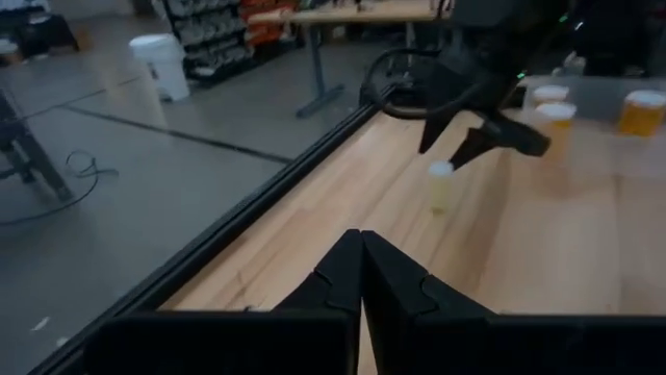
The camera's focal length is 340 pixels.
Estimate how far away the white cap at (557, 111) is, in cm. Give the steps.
Real span ≈ 4.9 cm
Endpoints: (536, 111), (575, 111)
Span in the image = 575 - 536 = 39 px
Depth = focal length · real span / span in the image = 340 · 4.9 / 39 = 42.7 cm
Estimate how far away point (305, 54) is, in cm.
447.3
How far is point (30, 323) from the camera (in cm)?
138.9
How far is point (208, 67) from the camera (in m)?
3.875
